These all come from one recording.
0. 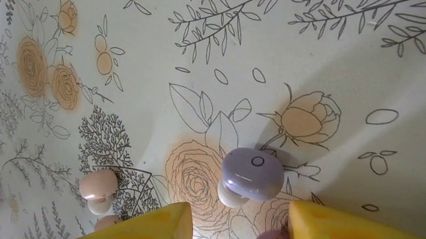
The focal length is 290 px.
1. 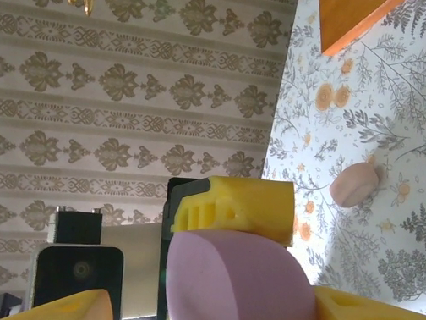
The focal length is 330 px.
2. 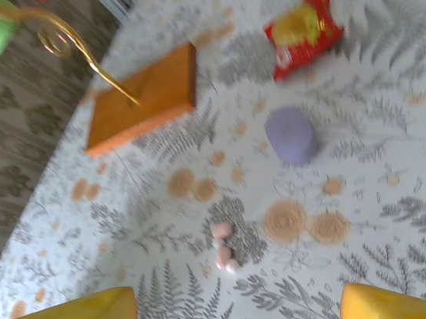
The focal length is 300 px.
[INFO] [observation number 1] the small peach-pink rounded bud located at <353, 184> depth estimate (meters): 0.361
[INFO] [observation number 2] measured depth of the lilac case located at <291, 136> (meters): 0.279
